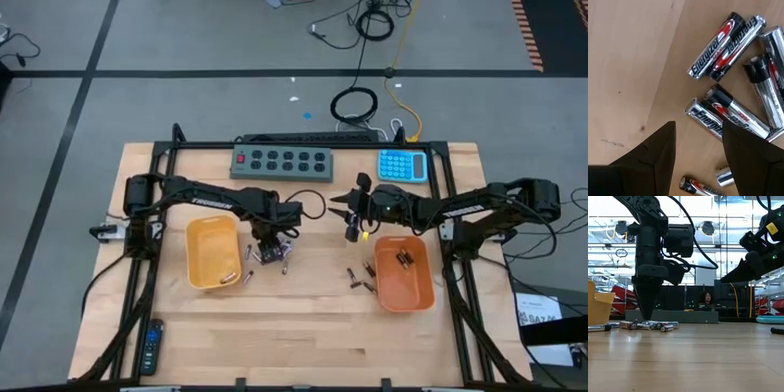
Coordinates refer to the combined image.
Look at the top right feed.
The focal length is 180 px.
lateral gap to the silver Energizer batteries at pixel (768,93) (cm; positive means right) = +4
